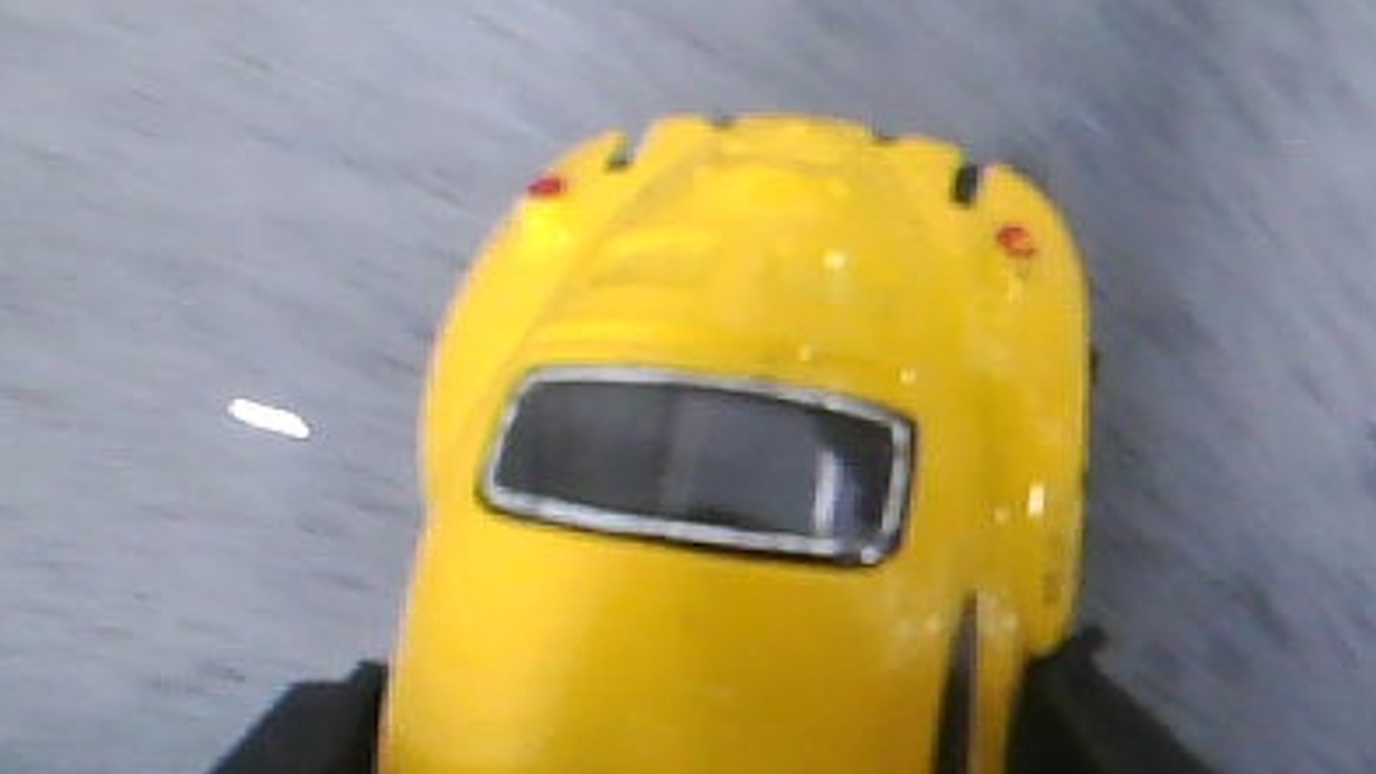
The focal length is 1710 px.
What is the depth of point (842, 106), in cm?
21.7
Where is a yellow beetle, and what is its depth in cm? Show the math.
Location: (758, 404)
Edges: (391, 689), (1003, 760)
Size in the image = sqrt((1003 - 391)**2 + (760 - 689)**2) = 616 px
Real size ~ 4.0 cm
Distance from the camera = focal length * real size / size in the image = 1710 * 4.0 / 616 = 11.1 cm
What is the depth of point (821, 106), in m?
0.22
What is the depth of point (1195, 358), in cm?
19.9
